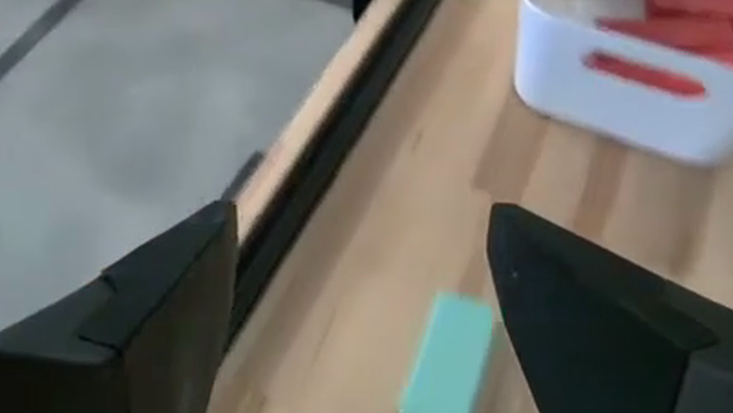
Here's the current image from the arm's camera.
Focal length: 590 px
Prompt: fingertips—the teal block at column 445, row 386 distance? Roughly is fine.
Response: About 7 in.

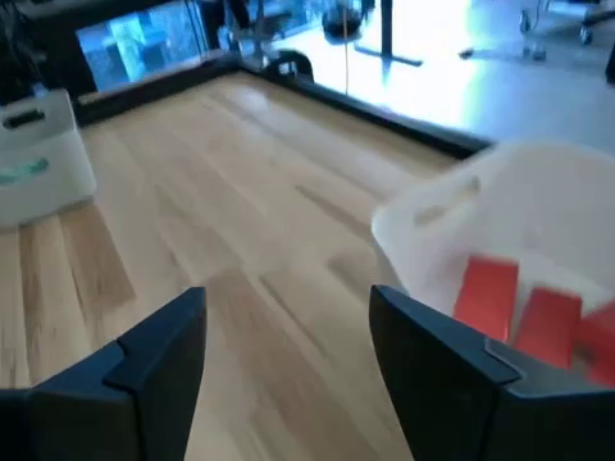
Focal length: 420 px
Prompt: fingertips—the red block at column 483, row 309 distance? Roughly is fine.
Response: About 7 in.

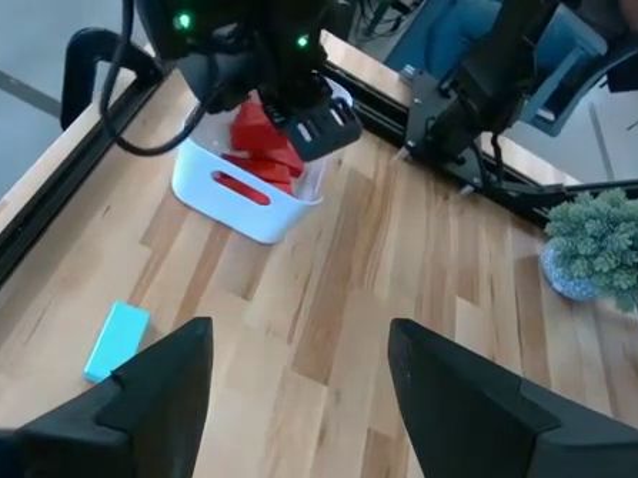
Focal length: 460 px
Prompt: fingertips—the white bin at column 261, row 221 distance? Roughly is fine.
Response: About 13 in.

